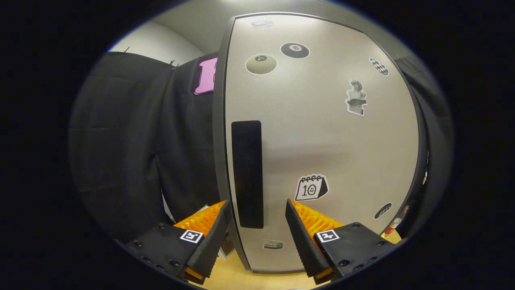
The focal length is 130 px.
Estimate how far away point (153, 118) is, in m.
0.618
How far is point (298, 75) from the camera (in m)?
0.145
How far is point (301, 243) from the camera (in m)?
0.072
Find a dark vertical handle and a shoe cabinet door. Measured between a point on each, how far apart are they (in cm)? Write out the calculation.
Dark vertical handle: at (247, 173), depth ~ 16.1 cm
Shoe cabinet door: at (322, 133), depth ~ 15.0 cm
Offset across the image ~ 10.9 cm
Depth offset = 16.1 - 15.0 = 1.1 cm
Distance = sqrt(offset across the image**2 + depth offset**2) = sqrt(10.9**2 + 1.1**2) = 11.0 cm
